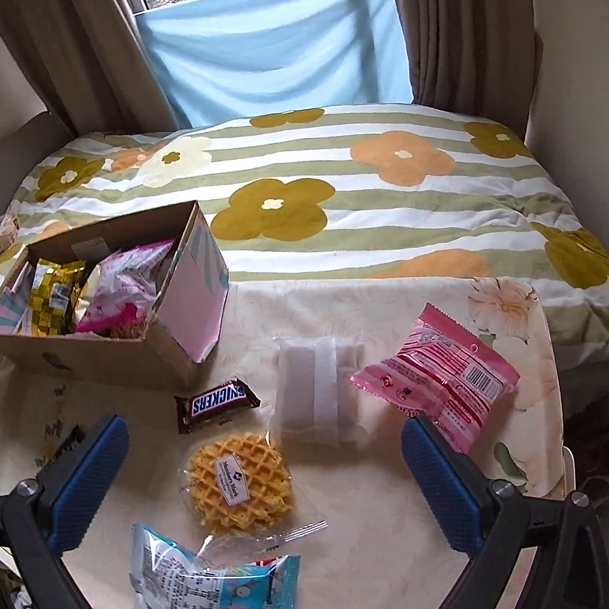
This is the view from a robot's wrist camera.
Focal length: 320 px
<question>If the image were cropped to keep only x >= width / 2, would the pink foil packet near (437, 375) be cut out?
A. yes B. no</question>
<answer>B</answer>
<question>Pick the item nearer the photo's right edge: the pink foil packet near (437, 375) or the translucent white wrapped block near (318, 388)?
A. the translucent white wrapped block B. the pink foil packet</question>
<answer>B</answer>
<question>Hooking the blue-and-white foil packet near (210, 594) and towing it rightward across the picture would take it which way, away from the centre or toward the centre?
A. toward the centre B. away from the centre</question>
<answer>A</answer>
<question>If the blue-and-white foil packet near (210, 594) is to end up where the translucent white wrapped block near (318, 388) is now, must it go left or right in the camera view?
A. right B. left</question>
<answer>A</answer>
